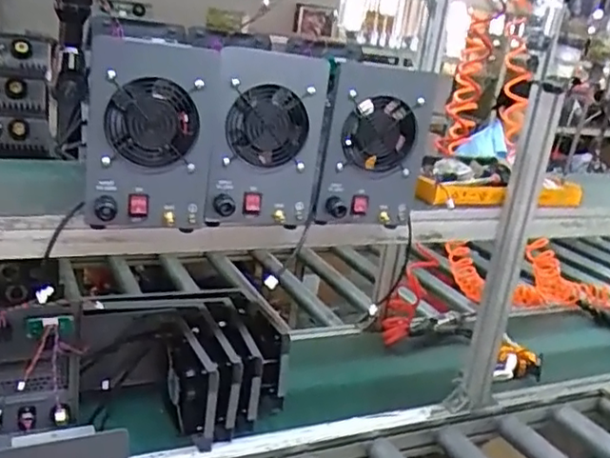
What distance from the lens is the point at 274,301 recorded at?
2.22 meters

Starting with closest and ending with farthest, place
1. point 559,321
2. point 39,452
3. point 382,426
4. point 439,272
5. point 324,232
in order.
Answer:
point 39,452 → point 324,232 → point 382,426 → point 559,321 → point 439,272

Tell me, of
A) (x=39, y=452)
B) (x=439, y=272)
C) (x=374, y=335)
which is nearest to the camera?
(x=39, y=452)

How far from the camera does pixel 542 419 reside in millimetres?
1414

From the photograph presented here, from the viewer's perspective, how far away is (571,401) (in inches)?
55.76

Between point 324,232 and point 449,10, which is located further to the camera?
point 449,10

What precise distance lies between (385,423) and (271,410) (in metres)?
0.21

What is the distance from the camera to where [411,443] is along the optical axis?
1.24 meters

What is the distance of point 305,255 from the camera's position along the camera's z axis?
2.13 m

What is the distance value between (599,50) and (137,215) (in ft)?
2.48

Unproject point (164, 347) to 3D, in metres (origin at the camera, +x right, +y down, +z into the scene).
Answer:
(-0.272, 0.228, 1.219)

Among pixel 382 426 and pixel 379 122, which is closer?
pixel 379 122

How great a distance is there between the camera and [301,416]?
3.810ft

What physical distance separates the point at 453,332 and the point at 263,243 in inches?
30.07

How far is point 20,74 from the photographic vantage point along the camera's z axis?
1458 millimetres

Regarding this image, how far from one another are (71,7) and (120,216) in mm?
275

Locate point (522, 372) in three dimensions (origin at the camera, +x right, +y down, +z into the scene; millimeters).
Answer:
(480, 317, 1417)

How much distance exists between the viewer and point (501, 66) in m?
1.48

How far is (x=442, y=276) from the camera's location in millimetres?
2139

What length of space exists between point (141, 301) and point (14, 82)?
0.62 meters

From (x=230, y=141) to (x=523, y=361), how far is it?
903mm

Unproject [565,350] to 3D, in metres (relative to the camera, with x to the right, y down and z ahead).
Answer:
(0.666, 0.312, 1.648)

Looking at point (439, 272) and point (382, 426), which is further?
point (439, 272)
